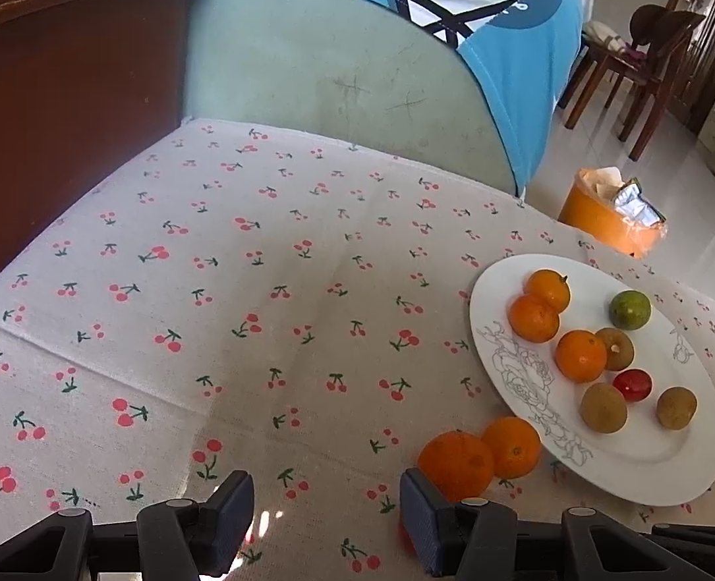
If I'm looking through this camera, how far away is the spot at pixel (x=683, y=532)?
Approximately 6.0 in.
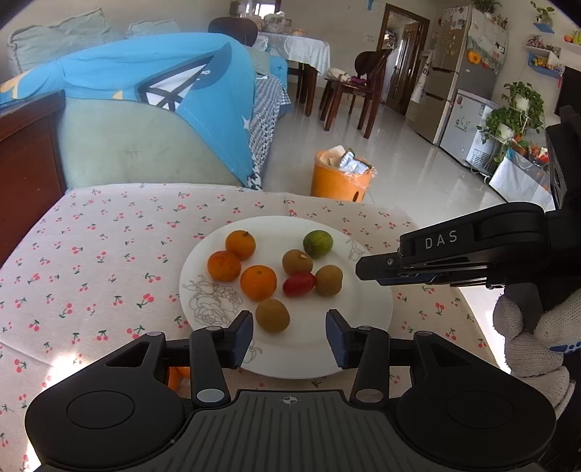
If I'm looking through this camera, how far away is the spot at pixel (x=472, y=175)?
Approximately 81.8 in.
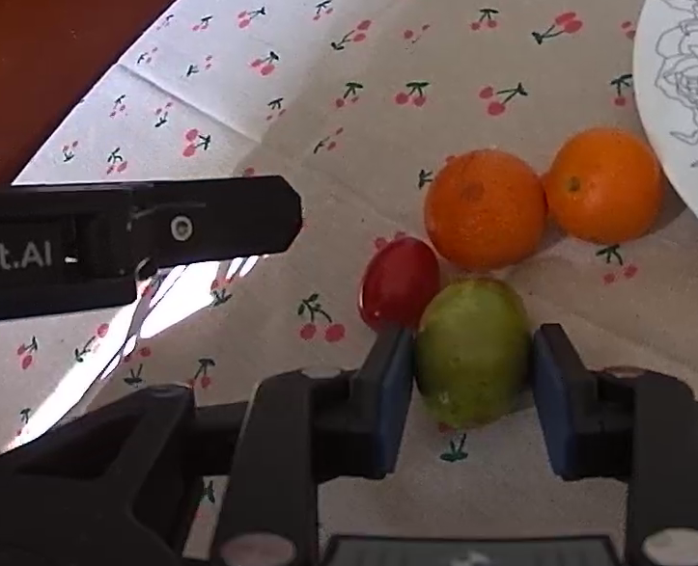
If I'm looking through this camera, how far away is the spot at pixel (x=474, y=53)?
Approximately 9.4 in.
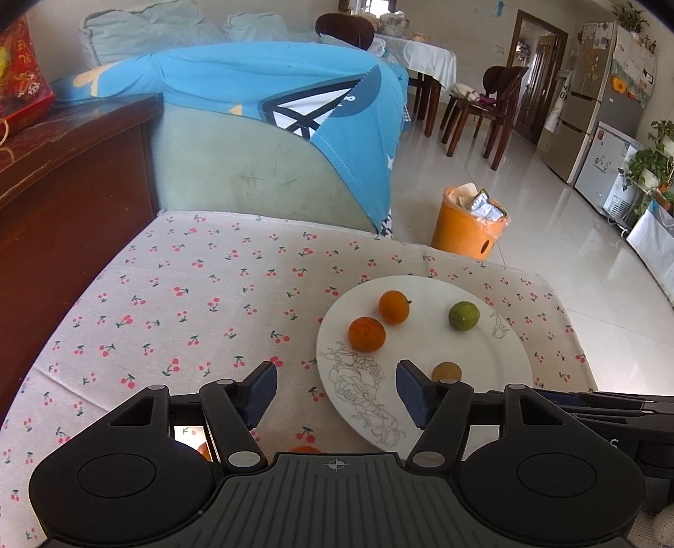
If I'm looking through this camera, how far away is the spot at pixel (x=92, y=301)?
Approximately 10.1 in.
